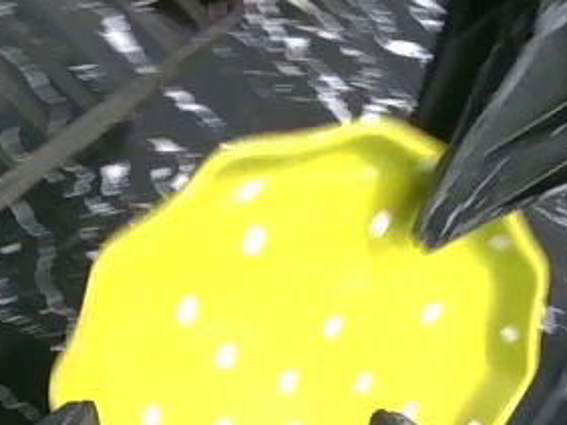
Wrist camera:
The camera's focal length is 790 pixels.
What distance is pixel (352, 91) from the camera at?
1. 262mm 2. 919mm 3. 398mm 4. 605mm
4. 605mm
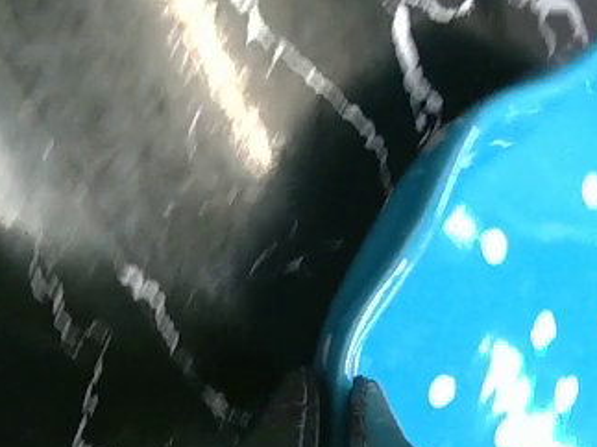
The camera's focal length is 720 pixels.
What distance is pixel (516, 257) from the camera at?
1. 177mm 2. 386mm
1. 177mm
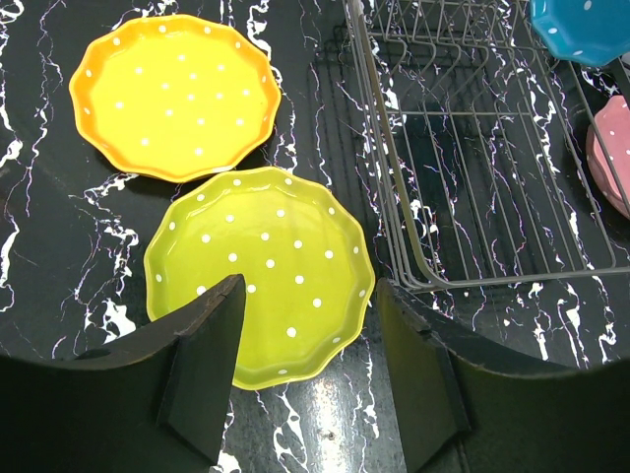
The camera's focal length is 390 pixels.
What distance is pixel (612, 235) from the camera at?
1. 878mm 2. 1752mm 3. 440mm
3. 440mm
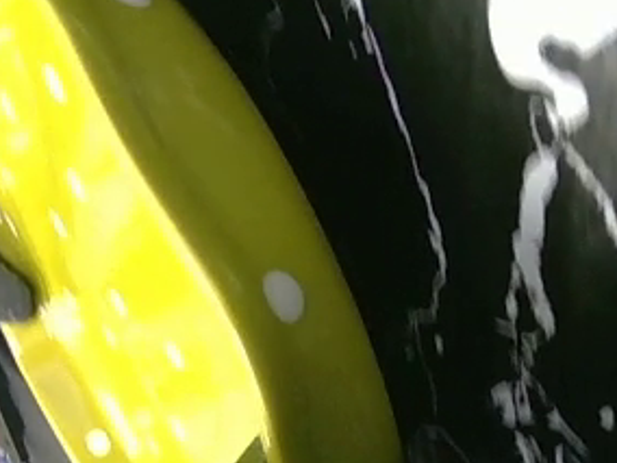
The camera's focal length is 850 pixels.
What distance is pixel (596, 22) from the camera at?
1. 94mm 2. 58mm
1. 94mm
